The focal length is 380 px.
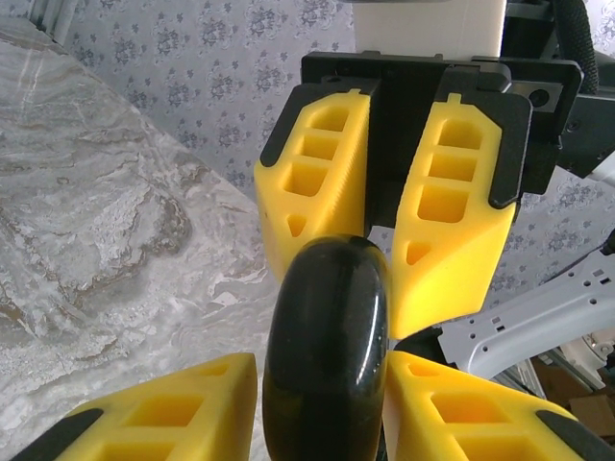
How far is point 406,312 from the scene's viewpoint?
0.086 m

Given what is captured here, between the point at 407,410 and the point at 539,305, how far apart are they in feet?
1.276

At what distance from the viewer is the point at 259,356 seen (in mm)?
450

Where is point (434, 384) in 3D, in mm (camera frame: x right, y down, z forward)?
(23, 28, 69)

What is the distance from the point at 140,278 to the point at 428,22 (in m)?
0.387

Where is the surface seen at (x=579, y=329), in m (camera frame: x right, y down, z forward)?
(0.265, 0.098, 0.369)

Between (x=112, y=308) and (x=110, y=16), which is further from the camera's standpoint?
(x=110, y=16)

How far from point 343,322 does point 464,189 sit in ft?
0.160

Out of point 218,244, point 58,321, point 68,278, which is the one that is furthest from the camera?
point 218,244

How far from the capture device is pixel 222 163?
73.0 cm

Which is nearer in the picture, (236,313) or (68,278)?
(68,278)

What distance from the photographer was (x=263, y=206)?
99mm

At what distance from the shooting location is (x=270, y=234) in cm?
9.9

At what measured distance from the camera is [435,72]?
0.123 m

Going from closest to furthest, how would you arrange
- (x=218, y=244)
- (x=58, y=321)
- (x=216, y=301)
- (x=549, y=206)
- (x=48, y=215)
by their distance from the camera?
1. (x=58, y=321)
2. (x=48, y=215)
3. (x=216, y=301)
4. (x=218, y=244)
5. (x=549, y=206)

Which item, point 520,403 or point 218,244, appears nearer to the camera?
point 520,403

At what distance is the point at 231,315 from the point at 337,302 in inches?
16.64

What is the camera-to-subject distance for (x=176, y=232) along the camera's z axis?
0.497 meters

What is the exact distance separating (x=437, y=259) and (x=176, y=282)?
1.342 ft

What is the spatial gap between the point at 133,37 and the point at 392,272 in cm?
74.5

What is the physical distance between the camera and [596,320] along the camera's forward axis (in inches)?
14.19

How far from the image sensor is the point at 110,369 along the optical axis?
1.093 feet

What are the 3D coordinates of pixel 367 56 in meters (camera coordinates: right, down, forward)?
(0.020, -0.062, 0.134)
